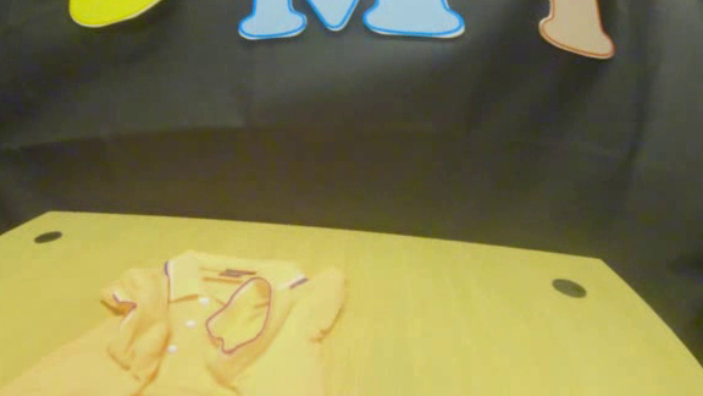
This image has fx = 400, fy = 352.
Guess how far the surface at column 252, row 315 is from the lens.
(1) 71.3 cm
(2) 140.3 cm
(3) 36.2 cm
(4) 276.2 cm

3

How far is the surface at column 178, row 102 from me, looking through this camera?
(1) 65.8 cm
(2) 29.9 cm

1

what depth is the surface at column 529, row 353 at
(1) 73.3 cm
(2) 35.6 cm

2

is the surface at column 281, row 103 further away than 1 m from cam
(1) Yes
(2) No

2

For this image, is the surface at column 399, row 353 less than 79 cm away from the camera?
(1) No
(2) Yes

2

